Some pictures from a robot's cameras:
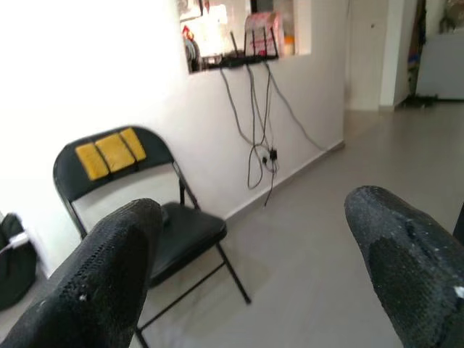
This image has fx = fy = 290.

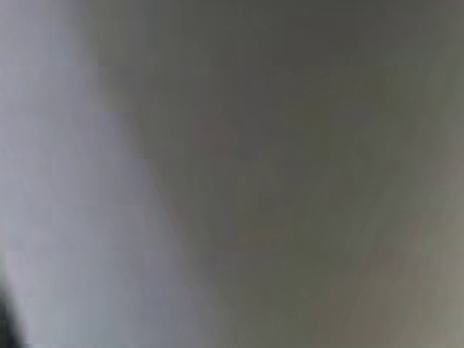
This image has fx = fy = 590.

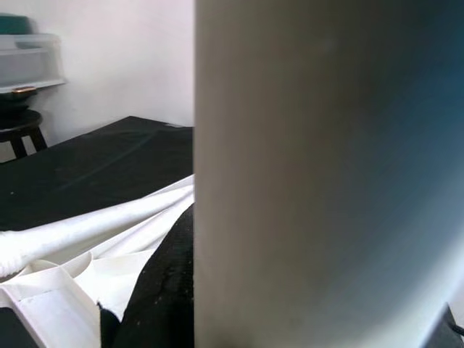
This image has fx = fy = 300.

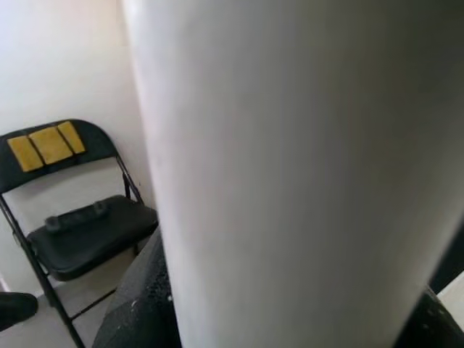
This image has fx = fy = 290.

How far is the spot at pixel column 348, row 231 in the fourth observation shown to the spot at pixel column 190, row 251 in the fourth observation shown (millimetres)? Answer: 33 millimetres or so.
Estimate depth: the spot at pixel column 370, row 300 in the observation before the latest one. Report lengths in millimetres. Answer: 60 millimetres or so.
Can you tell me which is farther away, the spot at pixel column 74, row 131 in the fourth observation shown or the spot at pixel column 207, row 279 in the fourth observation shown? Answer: The spot at pixel column 74, row 131 in the fourth observation shown is further.
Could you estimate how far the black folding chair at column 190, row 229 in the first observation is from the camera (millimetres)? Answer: 935 millimetres.
